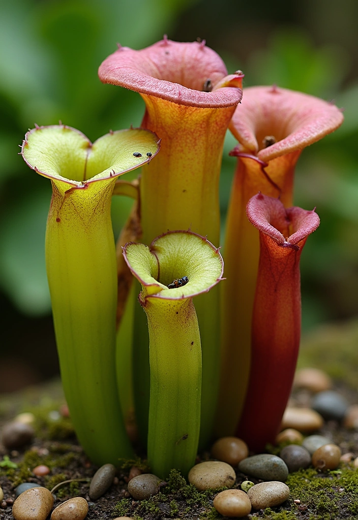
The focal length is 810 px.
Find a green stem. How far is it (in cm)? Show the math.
Pixel: (87, 315)
Edges: (75, 190), (99, 462)
Apparent size = √((99 - 75)² + (462 - 190)²) = 273 px
Actual size ≈ 10.3 cm
Distance from the camera = focal length · actual size / apparent size = 810 · 10.3 / 273 = 30.6 cm
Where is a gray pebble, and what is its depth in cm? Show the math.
Pixel: (265, 467)
Edges: (239, 463), (288, 471)
Apparent size = √((288 - 239)² + (471 - 463)²) = 50 px
Actual size ≈ 1.9 cm
Distance from the camera = focal length · actual size / apparent size = 810 · 1.9 / 50 = 30.8 cm
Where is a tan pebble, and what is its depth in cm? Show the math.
Pixel: (211, 475)
Edges: (187, 476), (235, 474)
Apparent size = √((235 - 187)² + (476 - 474)²) = 48 px
Actual size ≈ 1.8 cm
Distance from the camera = focal length · actual size / apparent size = 810 · 1.8 / 48 = 30.4 cm
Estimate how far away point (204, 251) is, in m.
0.292
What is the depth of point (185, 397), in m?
0.297
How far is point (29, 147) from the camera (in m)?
0.295
